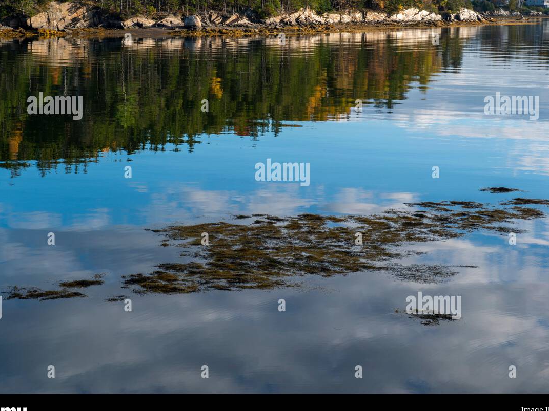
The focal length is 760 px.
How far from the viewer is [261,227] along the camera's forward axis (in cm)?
1639

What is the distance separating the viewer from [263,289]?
12.8 meters

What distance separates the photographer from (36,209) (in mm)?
17686

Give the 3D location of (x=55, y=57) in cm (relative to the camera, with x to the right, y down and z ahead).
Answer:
(-1830, -1243, 6383)

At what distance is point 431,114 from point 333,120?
4.67 meters

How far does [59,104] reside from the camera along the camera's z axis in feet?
113

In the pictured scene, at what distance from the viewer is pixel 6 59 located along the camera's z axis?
5959 cm

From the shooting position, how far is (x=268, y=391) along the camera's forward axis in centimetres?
962

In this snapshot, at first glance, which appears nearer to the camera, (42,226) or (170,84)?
(42,226)

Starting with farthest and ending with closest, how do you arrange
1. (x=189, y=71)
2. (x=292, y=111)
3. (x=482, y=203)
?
(x=189, y=71), (x=292, y=111), (x=482, y=203)

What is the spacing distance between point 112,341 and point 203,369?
1.59 metres

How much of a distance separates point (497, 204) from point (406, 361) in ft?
30.1

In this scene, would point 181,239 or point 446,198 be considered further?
point 446,198

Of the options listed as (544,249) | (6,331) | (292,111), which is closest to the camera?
(6,331)

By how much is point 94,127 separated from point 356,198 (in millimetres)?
13427

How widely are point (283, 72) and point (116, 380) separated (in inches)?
1706

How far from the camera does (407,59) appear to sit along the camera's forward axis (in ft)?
226

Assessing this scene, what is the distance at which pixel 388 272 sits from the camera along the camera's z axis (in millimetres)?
13675

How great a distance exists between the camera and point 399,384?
9825mm

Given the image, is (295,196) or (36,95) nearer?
(295,196)

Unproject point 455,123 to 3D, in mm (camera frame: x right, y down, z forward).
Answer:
(7459, -3371, 31245)

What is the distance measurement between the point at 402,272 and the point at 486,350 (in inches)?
123

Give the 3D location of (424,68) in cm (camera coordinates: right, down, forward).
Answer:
(1154, -1059, 5857)
